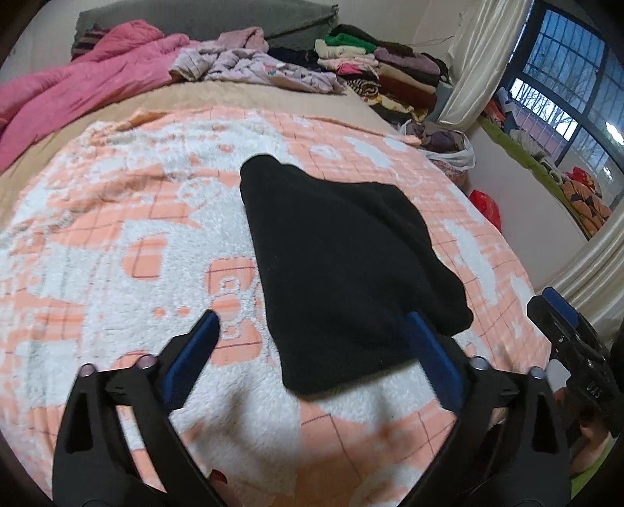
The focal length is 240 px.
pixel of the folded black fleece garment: (335, 257)
